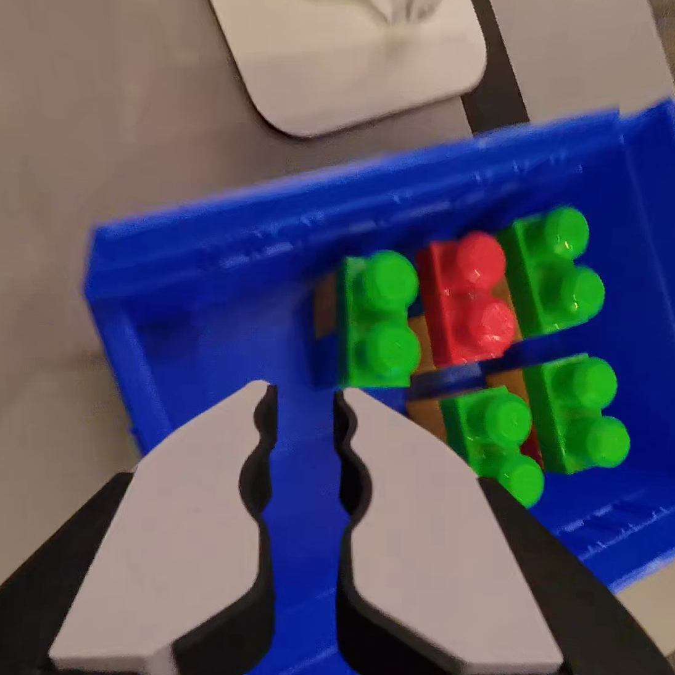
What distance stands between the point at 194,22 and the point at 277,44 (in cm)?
4.8

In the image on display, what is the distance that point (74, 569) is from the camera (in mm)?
68

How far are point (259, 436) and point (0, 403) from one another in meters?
0.206

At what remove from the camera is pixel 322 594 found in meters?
0.274

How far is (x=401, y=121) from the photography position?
34.7 cm

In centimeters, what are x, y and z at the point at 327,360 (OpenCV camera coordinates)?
(-0.7, 1.5, 28.2)

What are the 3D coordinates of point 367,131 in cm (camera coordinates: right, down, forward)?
(1.7, -12.4, 33.8)

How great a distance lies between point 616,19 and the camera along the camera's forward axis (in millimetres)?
421

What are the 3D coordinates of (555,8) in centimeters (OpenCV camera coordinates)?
(15.0, -22.3, 40.3)

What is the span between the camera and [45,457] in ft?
0.795

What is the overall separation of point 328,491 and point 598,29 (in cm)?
38.4

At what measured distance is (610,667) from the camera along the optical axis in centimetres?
6.0

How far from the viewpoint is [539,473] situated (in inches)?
9.71

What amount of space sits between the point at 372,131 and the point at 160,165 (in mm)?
133

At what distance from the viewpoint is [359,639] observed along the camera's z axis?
2.72 inches

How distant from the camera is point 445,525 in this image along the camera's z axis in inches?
3.21
